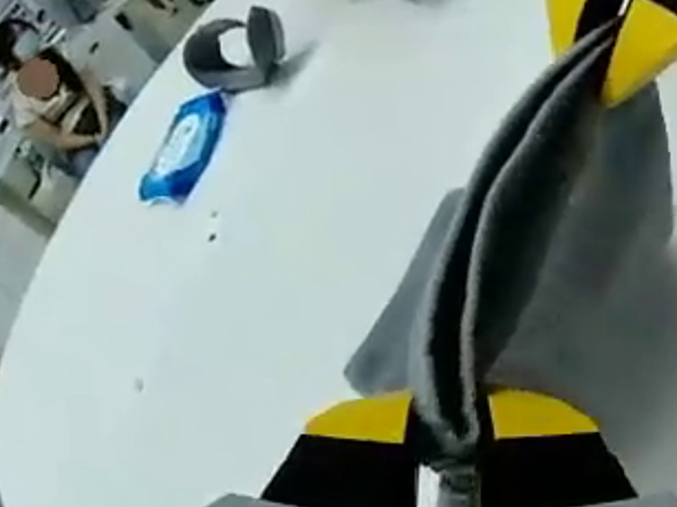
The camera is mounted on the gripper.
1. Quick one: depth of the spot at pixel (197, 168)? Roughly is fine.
Approx. 62cm
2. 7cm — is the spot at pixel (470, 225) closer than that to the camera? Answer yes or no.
No
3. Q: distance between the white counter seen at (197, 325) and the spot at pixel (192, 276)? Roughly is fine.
Approx. 7cm
